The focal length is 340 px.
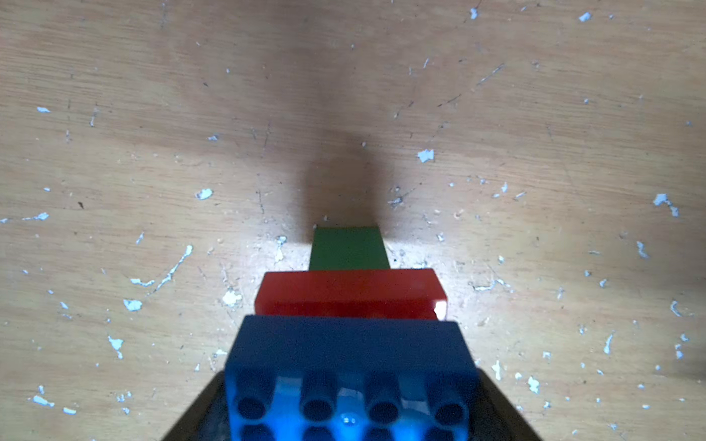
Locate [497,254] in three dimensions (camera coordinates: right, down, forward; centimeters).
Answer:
(7.2, 1.5, 17.5)

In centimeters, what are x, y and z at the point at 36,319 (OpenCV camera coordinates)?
(-16.3, 4.7, 17.1)

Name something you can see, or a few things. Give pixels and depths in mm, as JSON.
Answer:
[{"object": "half-built carrot", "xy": [349, 306], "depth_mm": 108}, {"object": "long blue two-by-four brick", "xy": [349, 359], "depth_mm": 89}]

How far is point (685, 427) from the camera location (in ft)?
0.76

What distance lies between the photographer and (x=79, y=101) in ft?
0.44

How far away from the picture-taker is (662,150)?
0.524ft

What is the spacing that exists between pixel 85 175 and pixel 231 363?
0.392 ft

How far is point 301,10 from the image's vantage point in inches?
5.01

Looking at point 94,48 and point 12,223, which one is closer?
point 94,48

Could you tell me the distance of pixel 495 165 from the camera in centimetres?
15.7

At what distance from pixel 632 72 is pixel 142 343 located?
263 millimetres

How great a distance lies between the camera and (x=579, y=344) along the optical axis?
199mm

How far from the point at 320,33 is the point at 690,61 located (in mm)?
158

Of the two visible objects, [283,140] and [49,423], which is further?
[49,423]

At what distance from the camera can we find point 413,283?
115 mm

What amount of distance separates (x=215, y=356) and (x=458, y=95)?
0.573ft

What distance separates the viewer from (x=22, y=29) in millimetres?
122

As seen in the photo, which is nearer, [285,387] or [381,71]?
[285,387]
